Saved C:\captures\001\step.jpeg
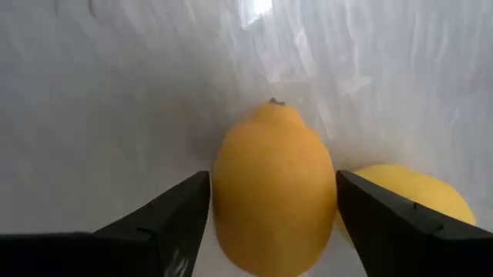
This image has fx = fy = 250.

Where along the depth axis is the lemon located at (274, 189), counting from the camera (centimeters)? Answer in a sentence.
The camera is 8.2 cm from the lemon located at (274, 189).
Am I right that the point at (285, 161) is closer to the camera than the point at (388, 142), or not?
yes
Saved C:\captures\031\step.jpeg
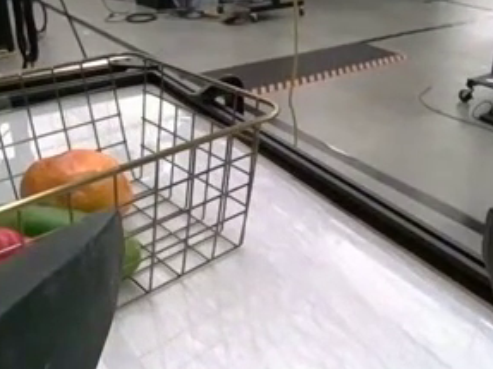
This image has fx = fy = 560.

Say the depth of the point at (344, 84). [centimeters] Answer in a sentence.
It's roughly 323.2 cm from the lens.
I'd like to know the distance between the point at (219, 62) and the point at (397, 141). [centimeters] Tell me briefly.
Approximately 134.8 cm.
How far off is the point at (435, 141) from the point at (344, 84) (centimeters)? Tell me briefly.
Close to 84.1 cm.
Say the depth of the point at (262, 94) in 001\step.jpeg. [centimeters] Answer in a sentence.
I'd estimate 11.7 cm.
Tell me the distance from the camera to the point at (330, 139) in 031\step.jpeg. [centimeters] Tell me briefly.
255.1 cm from the camera.
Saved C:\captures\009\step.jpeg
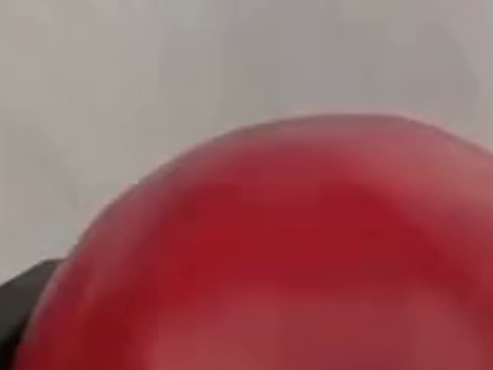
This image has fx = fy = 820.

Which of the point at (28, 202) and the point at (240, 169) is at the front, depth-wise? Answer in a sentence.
I'd say the point at (240, 169).
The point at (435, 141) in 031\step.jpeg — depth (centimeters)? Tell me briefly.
Close to 254.9 cm.
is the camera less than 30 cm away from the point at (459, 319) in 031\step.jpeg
no
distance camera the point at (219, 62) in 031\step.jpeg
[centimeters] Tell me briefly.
Estimated at 340.8 cm.
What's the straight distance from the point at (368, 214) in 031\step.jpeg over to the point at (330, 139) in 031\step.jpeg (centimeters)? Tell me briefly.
Estimated: 208.8 cm.
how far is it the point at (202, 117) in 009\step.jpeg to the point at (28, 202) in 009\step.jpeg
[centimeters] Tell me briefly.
About 5.7 cm, straight-line.
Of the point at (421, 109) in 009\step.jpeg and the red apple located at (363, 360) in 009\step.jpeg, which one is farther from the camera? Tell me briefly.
The point at (421, 109) in 009\step.jpeg, I'd say.
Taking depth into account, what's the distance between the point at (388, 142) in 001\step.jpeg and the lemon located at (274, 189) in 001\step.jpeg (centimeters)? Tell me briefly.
roughly 8.6 cm
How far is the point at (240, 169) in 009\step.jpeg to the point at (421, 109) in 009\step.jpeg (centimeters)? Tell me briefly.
roughly 10.7 cm
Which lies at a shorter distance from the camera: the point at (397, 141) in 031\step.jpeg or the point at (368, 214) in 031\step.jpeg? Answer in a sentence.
The point at (368, 214) in 031\step.jpeg is closer to the camera.
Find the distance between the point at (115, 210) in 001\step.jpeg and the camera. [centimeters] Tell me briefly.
Somewhere near 12.6 cm.
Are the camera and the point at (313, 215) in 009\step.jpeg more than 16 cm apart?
no
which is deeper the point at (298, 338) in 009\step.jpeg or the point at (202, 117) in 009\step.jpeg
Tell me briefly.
Looks like the point at (202, 117) in 009\step.jpeg.
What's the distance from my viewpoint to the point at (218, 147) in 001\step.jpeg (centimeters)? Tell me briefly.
12.3 cm.
